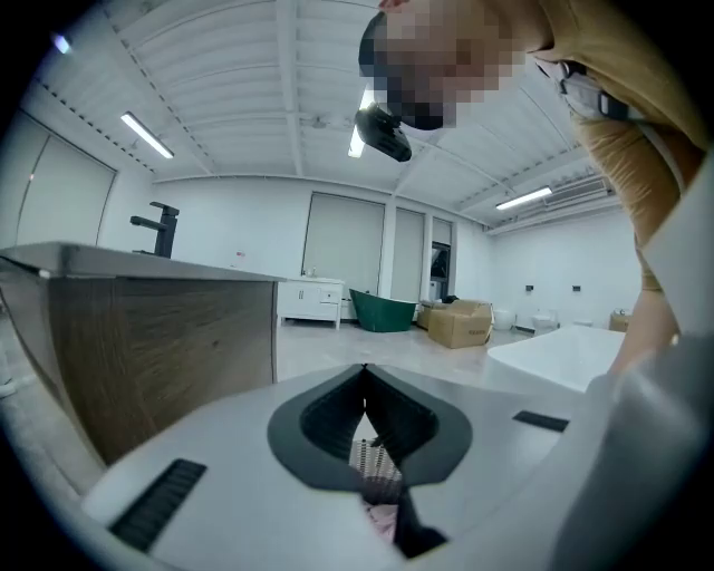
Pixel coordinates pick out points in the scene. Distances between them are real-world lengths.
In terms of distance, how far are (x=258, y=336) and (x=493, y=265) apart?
5.491 m

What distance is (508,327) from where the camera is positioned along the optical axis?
3082 millimetres

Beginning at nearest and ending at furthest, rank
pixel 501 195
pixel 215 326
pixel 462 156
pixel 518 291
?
pixel 215 326 < pixel 462 156 < pixel 501 195 < pixel 518 291

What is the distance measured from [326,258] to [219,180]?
2.882 metres

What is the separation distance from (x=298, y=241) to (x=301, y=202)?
794 millimetres

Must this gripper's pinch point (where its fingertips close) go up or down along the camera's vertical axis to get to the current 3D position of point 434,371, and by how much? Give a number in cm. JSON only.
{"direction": "down", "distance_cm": 79.8}

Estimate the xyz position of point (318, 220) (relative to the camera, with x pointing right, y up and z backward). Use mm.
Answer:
(-853, 1261, -3172)

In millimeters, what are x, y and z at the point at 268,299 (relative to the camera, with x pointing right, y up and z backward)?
(-219, -37, -366)

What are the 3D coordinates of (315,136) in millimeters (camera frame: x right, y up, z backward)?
(-692, 2202, -1998)

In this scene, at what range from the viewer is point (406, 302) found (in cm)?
279.7

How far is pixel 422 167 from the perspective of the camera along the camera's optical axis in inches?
99.23

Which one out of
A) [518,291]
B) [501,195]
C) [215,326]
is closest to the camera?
[215,326]

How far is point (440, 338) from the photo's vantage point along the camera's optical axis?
232.6 centimetres

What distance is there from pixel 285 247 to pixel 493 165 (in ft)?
12.917

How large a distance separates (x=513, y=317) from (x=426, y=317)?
2255 mm

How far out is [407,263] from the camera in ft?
11.972

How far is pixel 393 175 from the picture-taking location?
2875mm

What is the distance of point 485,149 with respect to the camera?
175.8 cm

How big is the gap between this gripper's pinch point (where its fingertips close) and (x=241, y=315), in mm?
221

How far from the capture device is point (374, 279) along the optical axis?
3.482 metres

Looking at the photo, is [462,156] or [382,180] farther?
[382,180]

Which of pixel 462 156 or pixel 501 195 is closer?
pixel 462 156

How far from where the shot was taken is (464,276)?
12.589 ft

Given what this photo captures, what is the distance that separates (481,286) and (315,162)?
4846mm

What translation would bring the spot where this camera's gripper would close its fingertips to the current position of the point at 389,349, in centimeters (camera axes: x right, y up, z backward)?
(34.4, -76.8, -188.5)

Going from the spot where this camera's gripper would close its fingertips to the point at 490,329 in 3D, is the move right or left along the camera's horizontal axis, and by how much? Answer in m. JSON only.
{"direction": "right", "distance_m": 1.983}
